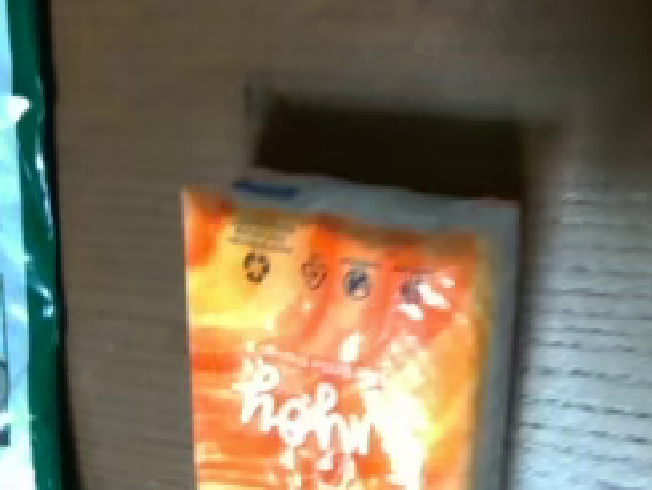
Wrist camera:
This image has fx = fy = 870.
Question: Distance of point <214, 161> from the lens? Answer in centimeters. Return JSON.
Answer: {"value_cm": 16.3}

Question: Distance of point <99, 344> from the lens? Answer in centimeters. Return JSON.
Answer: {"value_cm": 18.6}

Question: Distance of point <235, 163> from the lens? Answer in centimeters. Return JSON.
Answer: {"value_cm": 16.1}

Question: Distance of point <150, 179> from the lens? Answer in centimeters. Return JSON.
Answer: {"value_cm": 16.9}

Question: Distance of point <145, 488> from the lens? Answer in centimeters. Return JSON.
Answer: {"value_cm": 19.3}

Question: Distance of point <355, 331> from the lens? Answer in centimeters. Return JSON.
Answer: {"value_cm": 12.7}

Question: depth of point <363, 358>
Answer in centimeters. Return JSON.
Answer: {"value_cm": 12.7}

